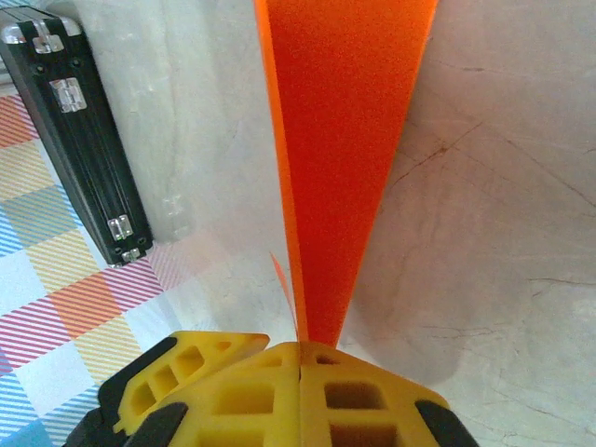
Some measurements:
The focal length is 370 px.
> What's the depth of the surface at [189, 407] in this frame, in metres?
0.062
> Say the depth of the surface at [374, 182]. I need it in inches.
4.7
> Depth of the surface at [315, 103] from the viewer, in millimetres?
110
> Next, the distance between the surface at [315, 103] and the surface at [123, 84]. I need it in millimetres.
287
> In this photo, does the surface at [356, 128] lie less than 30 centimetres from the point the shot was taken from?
Yes
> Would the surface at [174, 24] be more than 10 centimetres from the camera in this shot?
Yes
